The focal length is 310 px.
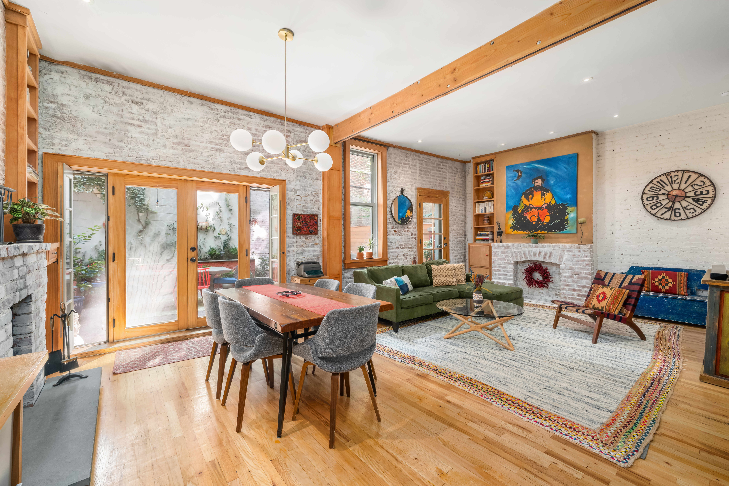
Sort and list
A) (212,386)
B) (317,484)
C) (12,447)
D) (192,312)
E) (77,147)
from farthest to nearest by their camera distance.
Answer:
(192,312), (77,147), (212,386), (317,484), (12,447)

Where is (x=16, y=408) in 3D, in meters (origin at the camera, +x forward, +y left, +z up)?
(1.13, 1.25, -0.60)

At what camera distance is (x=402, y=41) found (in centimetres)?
304

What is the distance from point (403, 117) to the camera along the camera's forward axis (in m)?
4.92

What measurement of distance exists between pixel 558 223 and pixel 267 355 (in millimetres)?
5916

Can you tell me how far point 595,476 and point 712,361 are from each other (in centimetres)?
206

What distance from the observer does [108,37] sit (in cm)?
301

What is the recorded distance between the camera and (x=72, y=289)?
356 cm

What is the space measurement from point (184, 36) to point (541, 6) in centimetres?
320

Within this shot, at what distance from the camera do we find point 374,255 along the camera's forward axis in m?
6.25

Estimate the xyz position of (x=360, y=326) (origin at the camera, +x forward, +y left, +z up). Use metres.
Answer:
(2.04, 0.03, -0.55)

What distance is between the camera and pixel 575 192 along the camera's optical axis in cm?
579

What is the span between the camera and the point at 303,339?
4414mm

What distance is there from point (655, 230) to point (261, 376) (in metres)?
6.31

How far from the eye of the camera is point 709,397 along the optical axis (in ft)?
8.21

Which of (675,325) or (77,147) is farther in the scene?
(675,325)

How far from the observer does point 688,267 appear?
190 inches

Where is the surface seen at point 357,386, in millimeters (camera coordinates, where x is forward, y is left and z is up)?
(2773, 64, -1274)

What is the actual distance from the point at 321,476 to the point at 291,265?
3539mm

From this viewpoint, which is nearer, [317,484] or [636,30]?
[317,484]

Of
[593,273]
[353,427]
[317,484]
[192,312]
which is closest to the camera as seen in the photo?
[317,484]

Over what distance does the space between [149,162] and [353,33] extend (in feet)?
9.38

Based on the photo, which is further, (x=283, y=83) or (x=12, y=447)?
(x=283, y=83)
